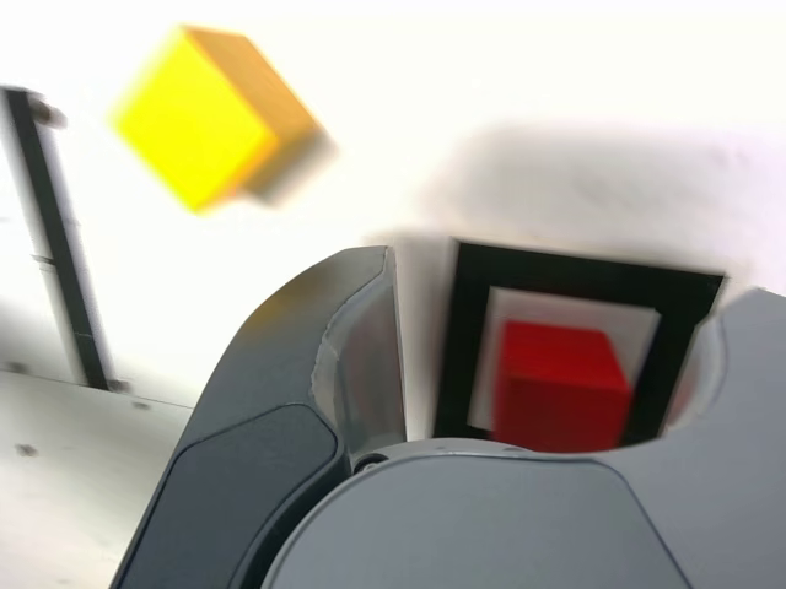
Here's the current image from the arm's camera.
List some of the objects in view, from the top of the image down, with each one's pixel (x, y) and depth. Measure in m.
- yellow cube: [213, 118]; 0.138 m
- black metal bar: [48, 206]; 0.213 m
- black square frame: [682, 300]; 0.176 m
- red cube: [559, 389]; 0.159 m

